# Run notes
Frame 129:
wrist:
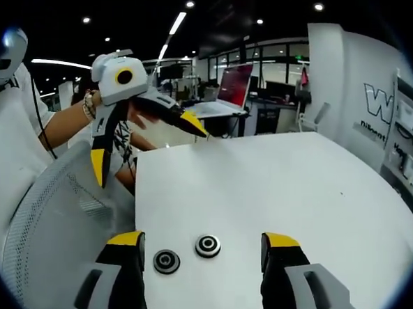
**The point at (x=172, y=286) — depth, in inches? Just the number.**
6.1

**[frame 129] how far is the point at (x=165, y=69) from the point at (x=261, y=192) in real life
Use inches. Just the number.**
115.0

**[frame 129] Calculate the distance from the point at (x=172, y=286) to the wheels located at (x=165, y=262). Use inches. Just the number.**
1.8

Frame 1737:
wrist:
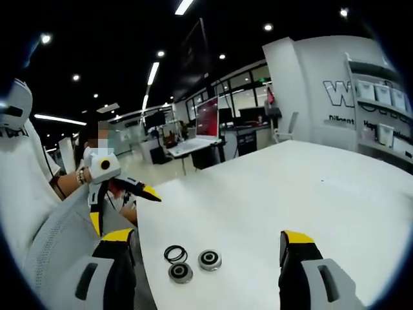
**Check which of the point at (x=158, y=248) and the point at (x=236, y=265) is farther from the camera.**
point at (x=158, y=248)

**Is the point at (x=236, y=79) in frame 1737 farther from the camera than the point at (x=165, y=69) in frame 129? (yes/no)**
yes

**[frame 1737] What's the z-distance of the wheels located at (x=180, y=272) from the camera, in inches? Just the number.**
6.9

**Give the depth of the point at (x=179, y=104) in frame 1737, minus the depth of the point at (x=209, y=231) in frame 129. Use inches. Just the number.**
157.4

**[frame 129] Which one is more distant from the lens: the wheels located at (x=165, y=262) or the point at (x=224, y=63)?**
point at (x=224, y=63)

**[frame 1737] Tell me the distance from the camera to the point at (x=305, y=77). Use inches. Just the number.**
48.3

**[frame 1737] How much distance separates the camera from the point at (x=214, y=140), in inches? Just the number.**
27.8

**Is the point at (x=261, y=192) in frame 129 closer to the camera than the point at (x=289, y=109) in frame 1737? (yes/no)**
yes

